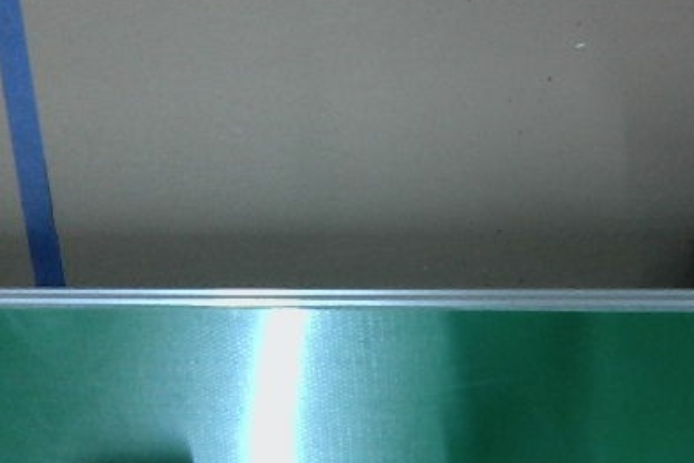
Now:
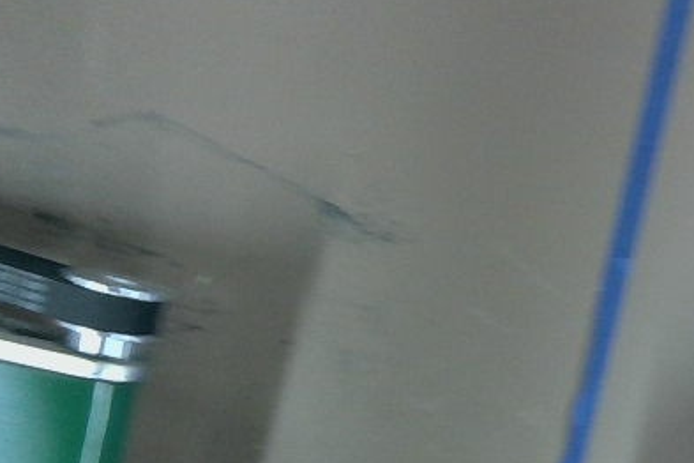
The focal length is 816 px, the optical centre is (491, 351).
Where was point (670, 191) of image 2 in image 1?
out of view
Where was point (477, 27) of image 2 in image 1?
out of view
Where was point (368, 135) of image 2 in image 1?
out of view
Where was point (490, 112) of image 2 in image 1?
out of view
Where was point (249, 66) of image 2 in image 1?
out of view
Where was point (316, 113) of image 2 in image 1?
out of view
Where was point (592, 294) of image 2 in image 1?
out of view
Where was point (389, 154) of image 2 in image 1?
out of view
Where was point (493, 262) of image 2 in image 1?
out of view
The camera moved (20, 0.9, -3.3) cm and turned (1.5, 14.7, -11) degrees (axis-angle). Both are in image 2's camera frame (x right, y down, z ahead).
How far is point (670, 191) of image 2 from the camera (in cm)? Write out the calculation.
Same point in image 1: out of view, so can't triangulate
Depth ≈ 29.2 cm
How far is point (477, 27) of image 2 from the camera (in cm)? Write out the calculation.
Same point in image 1: out of view, so can't triangulate
Depth ≈ 27.7 cm
